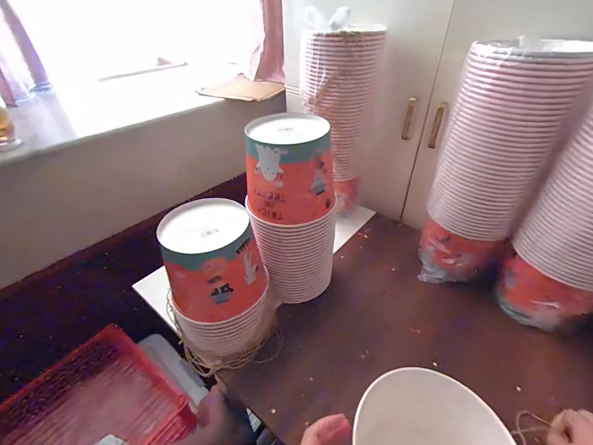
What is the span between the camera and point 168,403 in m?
0.862

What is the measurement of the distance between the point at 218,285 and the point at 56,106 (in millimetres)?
1451

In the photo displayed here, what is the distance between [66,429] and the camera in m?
0.797

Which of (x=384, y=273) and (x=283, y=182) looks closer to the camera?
(x=283, y=182)

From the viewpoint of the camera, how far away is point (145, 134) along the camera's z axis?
735 millimetres

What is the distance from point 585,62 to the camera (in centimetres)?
37.3

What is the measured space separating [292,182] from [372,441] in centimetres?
38.0

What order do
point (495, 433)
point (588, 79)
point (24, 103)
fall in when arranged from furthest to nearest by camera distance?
point (24, 103), point (588, 79), point (495, 433)

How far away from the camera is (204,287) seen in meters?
0.417

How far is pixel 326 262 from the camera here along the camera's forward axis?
0.615 metres

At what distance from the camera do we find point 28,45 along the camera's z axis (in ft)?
4.281

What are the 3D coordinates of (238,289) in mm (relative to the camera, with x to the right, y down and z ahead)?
(-88, 101, 441)

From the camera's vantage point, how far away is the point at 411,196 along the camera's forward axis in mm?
804

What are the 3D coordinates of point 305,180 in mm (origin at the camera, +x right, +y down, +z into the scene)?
(13, -66, 456)

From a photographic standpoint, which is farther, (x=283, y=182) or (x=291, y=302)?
(x=291, y=302)

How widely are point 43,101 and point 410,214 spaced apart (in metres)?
1.478

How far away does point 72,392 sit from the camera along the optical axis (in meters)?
0.846

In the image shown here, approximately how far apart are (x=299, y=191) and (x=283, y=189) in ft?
0.084

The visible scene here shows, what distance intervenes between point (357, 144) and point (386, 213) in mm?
218

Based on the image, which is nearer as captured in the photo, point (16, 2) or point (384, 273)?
point (384, 273)

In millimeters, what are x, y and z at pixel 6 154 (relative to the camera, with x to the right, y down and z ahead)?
(-700, -164, 706)

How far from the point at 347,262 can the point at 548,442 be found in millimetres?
426

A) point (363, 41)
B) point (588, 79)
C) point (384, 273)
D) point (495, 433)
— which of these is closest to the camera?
point (495, 433)
